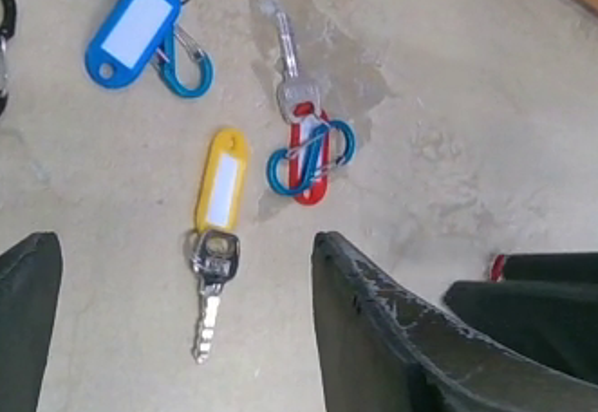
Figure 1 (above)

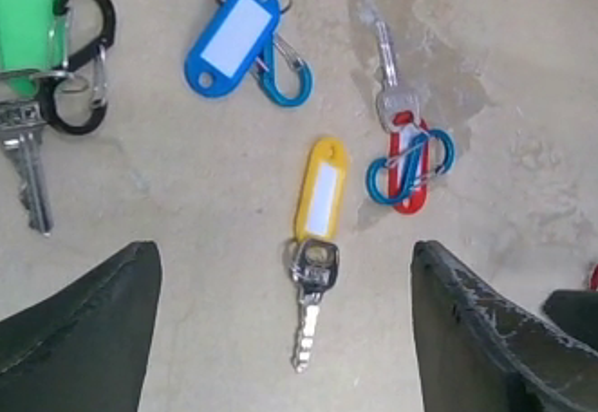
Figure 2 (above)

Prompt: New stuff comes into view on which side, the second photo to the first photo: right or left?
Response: right

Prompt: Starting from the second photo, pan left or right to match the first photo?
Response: right

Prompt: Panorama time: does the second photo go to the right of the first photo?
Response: no

